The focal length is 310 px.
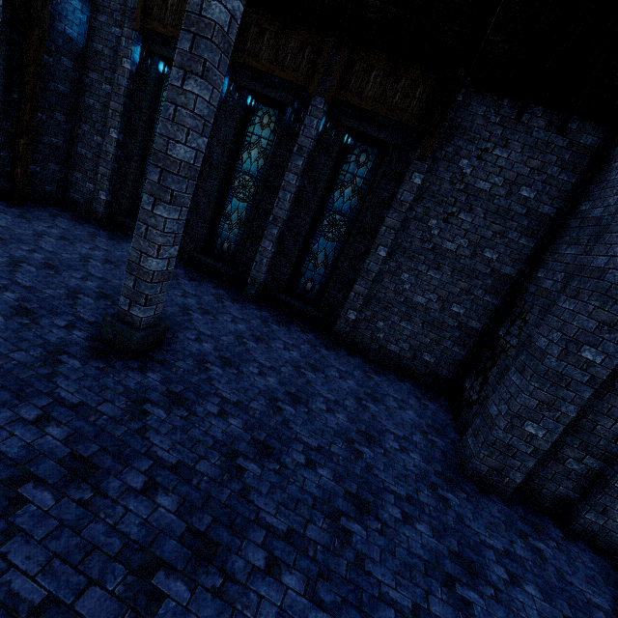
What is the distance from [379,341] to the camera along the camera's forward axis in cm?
887

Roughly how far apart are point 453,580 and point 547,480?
3168 millimetres

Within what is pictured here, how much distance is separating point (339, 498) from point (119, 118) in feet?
38.2

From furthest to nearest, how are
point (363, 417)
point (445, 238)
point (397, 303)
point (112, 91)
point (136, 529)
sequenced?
point (112, 91), point (397, 303), point (445, 238), point (363, 417), point (136, 529)

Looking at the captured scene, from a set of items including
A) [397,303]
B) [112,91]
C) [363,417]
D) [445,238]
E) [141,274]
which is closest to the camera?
[141,274]

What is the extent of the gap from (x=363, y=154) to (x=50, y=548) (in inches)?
362

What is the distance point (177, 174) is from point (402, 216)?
564 centimetres

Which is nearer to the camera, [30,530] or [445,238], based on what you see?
[30,530]

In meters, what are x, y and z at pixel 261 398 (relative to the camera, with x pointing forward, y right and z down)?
(5.42, -0.84, 1.57)

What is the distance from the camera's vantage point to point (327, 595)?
305cm

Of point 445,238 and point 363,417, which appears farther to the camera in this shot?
point 445,238

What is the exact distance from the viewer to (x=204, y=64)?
385 centimetres

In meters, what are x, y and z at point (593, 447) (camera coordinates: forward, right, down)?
(5.25, 4.83, 2.35)

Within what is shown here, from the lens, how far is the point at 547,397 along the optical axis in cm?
500

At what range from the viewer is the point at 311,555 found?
3.32m

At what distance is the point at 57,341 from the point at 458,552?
648cm

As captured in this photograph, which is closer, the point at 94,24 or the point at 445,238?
the point at 445,238

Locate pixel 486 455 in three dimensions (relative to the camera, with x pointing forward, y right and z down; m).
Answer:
(5.45, 3.13, 2.58)

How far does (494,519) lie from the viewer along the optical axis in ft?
16.3

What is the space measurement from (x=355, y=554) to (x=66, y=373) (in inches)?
173

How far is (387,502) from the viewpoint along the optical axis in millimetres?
4402

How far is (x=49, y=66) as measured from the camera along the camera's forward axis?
870cm

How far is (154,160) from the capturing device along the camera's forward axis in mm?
4242
